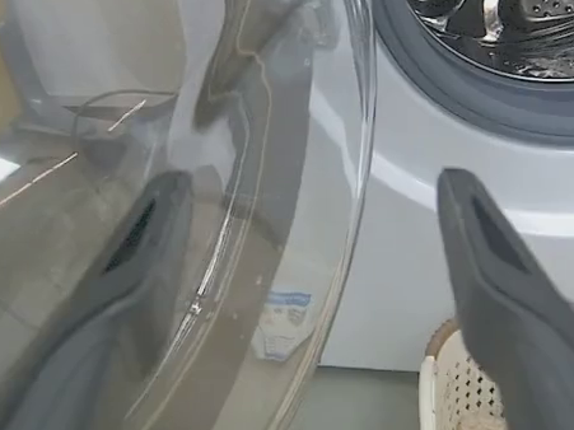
### Is point (x=430, y=97) nearer to the point the photo was taken from than point (x=539, y=27)? Reply YES or NO.
YES

### Relative to the camera, is point (x=541, y=220) farther off than point (x=555, y=32)? Reply YES or NO.
NO

### dist point (x=430, y=43) to point (x=400, y=295)? Report lengths in m. No need to be exact.
0.25 meters

### Can you tell how far point (x=530, y=150) is from the camera? Report lengths in m. No need to be exact.
0.50 meters or so.

### How much distance separates the camera from point (x=430, y=43)? Report lengths in m. No need to be exact.
Close to 0.47 meters.

### Give the depth of point (x=400, y=295) relative to the camera. Report lengths in m. No need to be exact.
Its depth is about 0.61 meters.

